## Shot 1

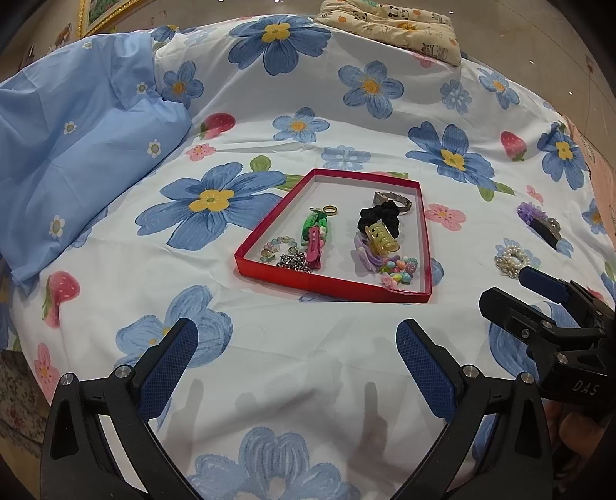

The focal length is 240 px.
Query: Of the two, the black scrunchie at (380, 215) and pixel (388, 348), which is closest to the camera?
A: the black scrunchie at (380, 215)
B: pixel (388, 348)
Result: B
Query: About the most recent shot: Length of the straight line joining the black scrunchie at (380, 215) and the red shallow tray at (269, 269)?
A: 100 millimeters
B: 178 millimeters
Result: B
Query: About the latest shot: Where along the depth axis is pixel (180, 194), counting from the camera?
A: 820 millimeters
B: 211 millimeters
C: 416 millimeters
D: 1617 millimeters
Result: C
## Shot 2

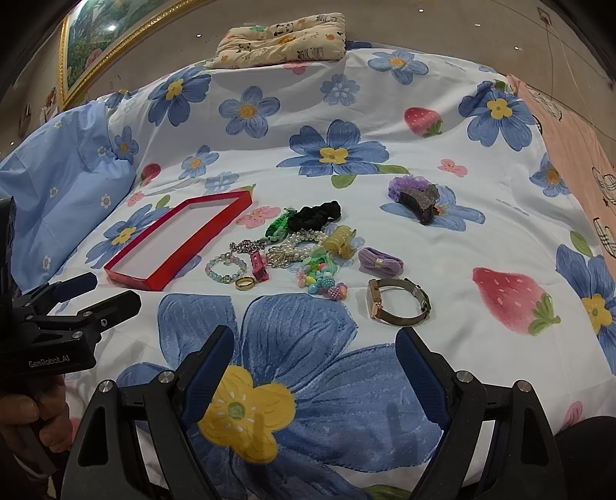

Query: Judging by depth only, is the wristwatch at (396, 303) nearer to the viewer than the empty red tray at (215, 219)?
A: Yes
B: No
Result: A
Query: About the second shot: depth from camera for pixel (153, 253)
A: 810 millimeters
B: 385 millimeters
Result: B
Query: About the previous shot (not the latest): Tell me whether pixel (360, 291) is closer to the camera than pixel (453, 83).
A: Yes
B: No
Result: A
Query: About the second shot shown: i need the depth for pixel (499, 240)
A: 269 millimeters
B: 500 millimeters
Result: A
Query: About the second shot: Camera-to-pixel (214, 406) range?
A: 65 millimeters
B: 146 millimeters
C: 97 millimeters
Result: B
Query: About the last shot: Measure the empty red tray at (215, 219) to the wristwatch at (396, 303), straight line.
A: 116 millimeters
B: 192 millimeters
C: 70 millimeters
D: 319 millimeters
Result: D
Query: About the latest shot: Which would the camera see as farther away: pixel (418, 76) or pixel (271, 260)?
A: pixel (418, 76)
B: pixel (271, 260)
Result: A
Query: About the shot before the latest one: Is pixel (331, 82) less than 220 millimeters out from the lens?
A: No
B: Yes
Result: A
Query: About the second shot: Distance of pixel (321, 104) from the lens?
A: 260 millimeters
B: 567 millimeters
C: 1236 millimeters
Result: B
